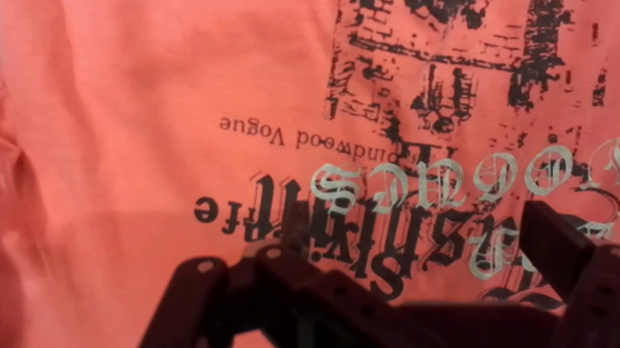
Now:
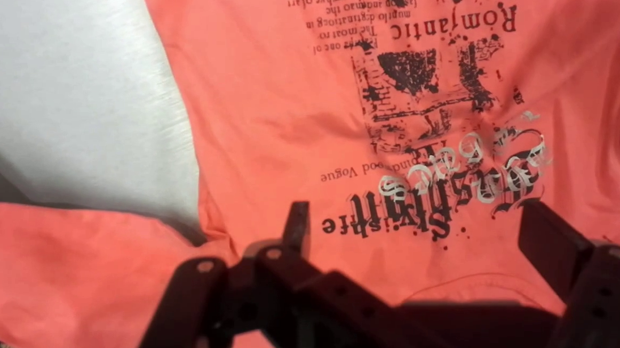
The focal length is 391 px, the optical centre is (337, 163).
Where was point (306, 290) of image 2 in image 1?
on the gripper
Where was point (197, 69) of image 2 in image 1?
[80, 14]
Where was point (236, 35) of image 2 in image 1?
out of view
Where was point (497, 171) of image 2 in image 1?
hidden
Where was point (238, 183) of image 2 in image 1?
[90, 218]
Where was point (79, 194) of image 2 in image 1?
out of view
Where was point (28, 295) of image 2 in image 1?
out of view
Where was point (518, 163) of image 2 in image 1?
hidden
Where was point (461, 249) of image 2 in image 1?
out of view
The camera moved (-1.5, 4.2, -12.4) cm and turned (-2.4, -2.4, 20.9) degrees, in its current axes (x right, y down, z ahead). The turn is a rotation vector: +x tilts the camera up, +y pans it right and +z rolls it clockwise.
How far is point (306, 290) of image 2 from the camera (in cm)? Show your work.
Match in image 1: it moves with the camera, so can't triangulate
Depth by eye ~ 9.2 cm
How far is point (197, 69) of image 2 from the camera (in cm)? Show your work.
Match in image 1: (80, 14)
Lens distortion: small
With the camera's turn undone = (80, 14) rotated by (2.4, 2.4, -20.9) degrees = (62, 98)
Parallax in x = 62 - 197 = -135 px
Pixels from centre = 62 - 337 = -275 px
Depth = (focal length * move right - pixels from centre * move ahead) / parallax = (391 * (-1.5) - (-275) * (-12.4)) / (-135) = (-586.5 - 3410) / (-135) = -3996.5 / (-135) = 29.6 cm
